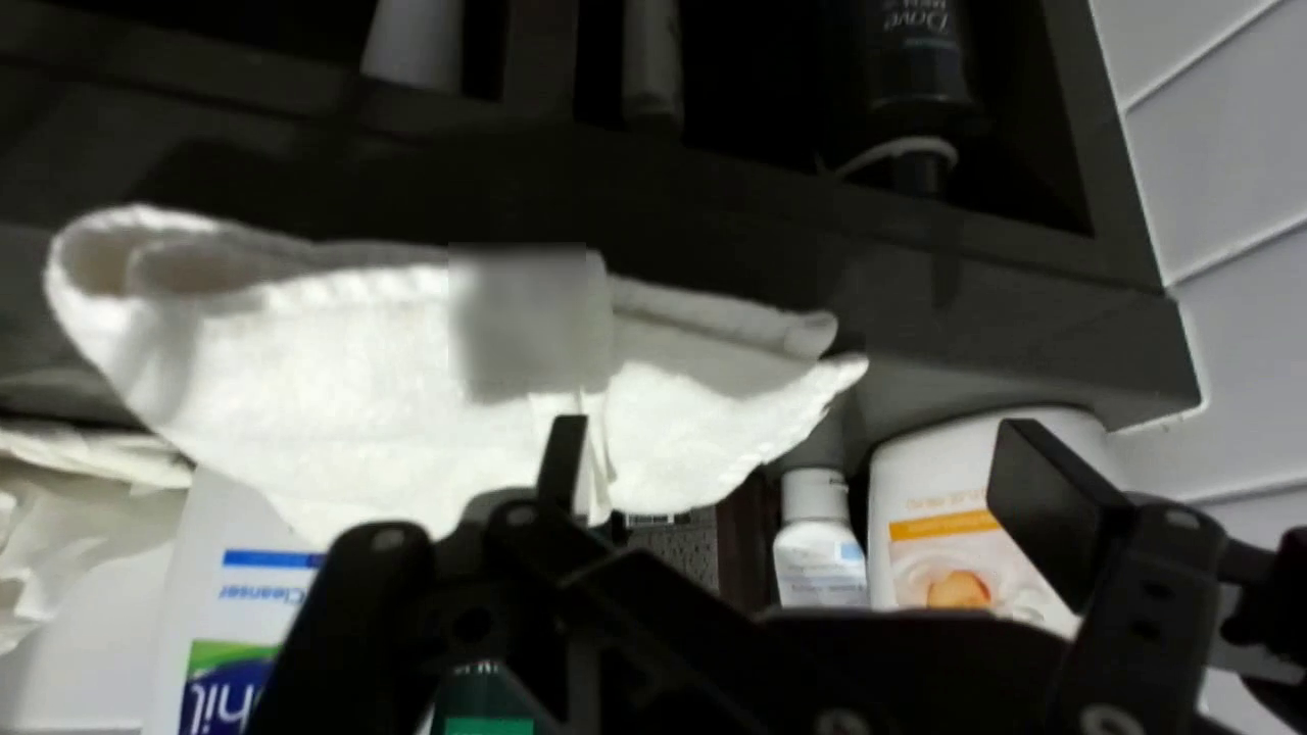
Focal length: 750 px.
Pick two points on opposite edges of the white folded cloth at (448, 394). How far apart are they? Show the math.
Physical size ≈ 18.1 cm
Opposite edges: (89, 361), (812, 429)
Size in pixels = √((812 − 89)² + (429 − 361)²) = 726 px
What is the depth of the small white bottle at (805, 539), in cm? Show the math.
Physical size ≈ 3.4 cm
Opposite edges: (773, 543), (853, 534)
Size in pixels = √((853 − 773)² + (543 − 534)²) = 81 px
Depth = focal length × physical size / size in pixels = 750 × 3.4 / 81 = 31.5 cm
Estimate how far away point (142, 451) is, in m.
0.280
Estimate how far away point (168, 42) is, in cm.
17.1
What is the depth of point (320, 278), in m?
0.146
